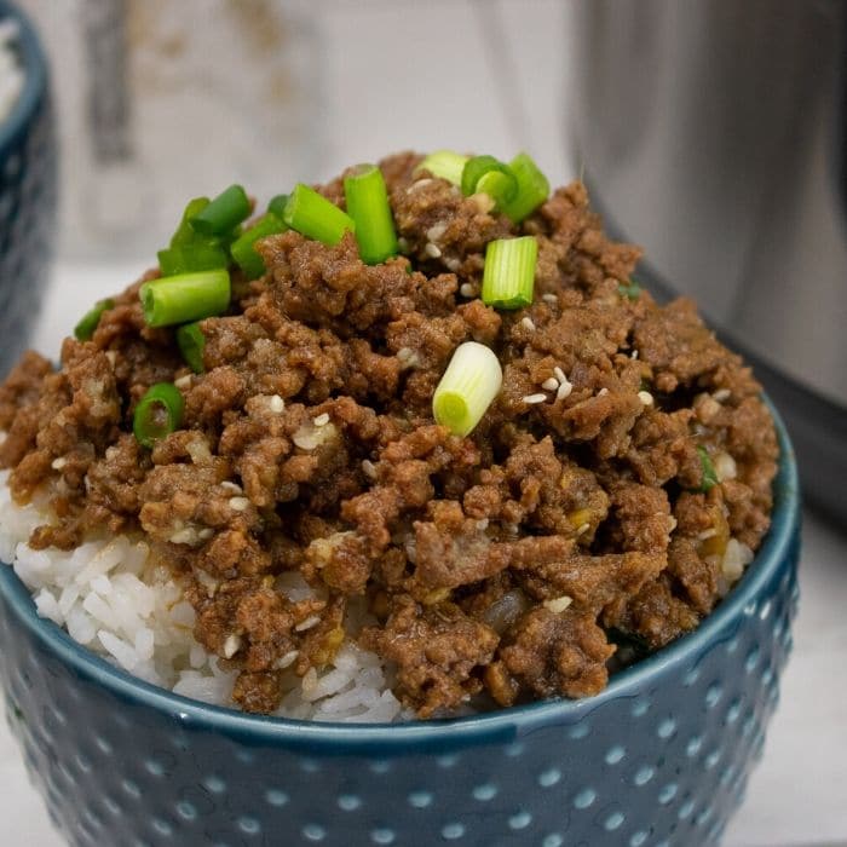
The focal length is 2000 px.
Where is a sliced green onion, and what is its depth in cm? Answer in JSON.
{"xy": [370, 213], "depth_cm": 34.8}
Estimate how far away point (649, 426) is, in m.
0.337
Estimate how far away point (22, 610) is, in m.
0.330
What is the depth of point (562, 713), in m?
0.312
